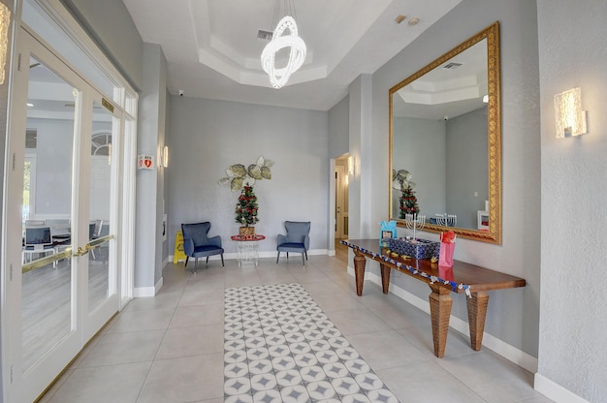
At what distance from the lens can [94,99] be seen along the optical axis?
2777 millimetres

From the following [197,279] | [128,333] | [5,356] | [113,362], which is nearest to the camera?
[5,356]

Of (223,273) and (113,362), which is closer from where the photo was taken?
(113,362)

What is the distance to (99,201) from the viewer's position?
3005 mm

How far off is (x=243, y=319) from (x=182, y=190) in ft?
12.8

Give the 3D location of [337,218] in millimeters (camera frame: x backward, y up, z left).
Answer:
(-9635, -568, -1156)

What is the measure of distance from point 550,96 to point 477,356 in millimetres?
2210

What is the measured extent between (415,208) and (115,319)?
3.88m

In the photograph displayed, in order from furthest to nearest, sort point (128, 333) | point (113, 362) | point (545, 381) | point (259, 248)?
1. point (259, 248)
2. point (128, 333)
3. point (113, 362)
4. point (545, 381)

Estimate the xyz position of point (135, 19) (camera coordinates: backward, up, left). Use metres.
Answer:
(-3.55, 2.25, 2.08)

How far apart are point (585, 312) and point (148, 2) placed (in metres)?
4.82

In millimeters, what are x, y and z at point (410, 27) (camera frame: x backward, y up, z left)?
(-3600, 2186, -1347)

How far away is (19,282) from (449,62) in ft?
13.9

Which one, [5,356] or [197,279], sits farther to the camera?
[197,279]

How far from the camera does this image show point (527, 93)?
2427 mm

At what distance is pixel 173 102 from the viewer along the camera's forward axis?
6224 mm

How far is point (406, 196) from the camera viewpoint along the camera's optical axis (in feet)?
13.2

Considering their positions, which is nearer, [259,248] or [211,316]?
[211,316]

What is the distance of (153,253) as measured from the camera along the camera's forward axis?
4.04 m

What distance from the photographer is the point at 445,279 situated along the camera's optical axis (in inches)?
94.6

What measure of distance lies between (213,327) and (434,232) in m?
2.78

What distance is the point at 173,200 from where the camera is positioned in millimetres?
6212

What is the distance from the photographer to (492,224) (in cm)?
272
